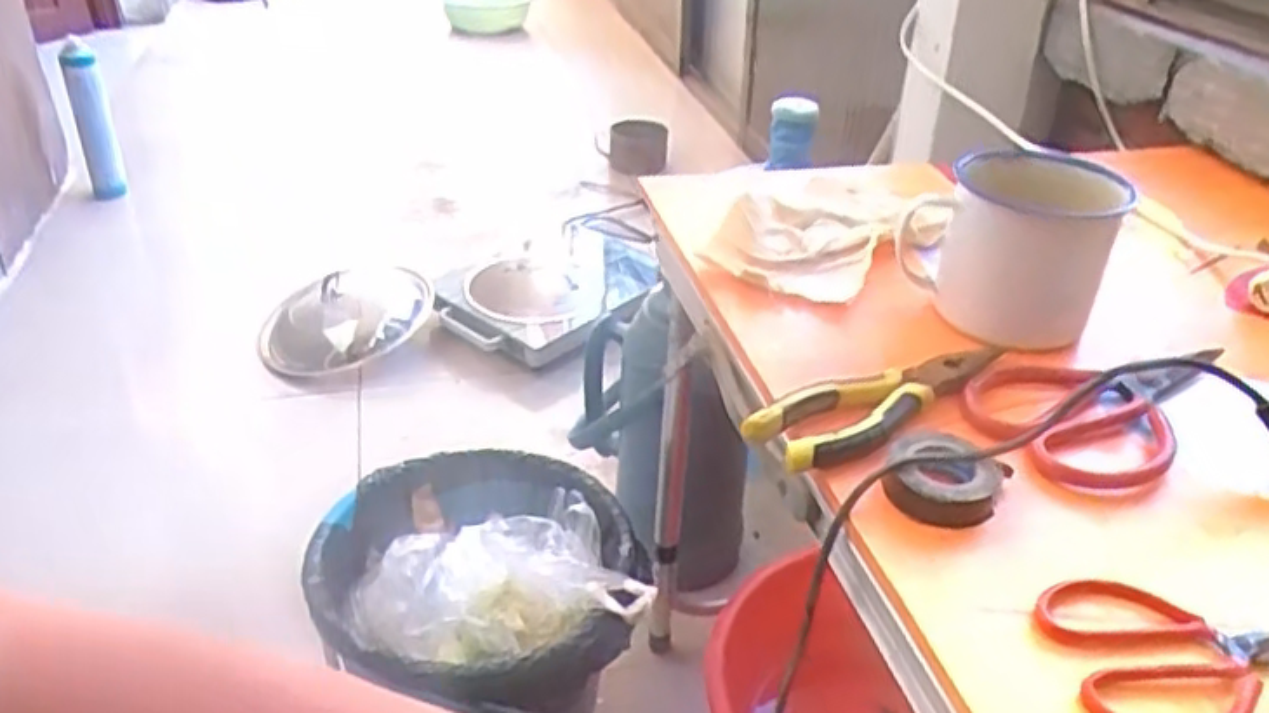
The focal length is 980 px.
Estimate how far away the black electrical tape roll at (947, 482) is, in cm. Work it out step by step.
Edges: (883, 477), (1009, 477)
True size across the view ≈ 6.3 cm
Apparent size = 1009 - 883 = 126 px
Depth = focal length × true size / apparent size = 980 × 6.3 / 126 = 49.0 cm
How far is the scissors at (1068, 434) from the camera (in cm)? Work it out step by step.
Edges: (971, 424), (1173, 431)
True size across the view ≈ 11.6 cm
Apparent size = √((1173 - 971)² + (431 - 424)²) = 202 px
Depth = focal length × true size / apparent size = 980 × 11.6 / 202 = 56.3 cm
